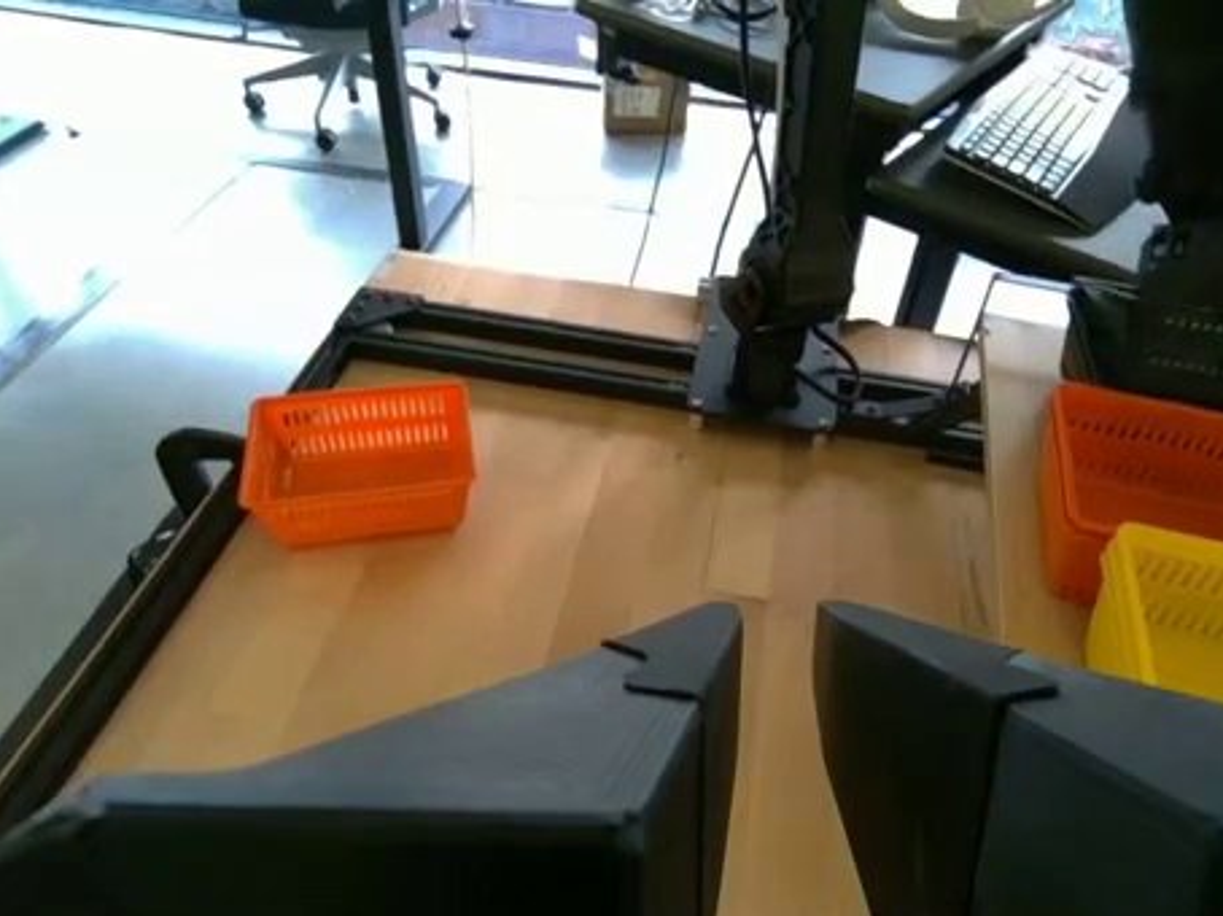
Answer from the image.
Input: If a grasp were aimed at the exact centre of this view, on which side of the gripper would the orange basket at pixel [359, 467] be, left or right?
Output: left
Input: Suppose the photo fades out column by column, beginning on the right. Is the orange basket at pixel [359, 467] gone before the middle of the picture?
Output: no
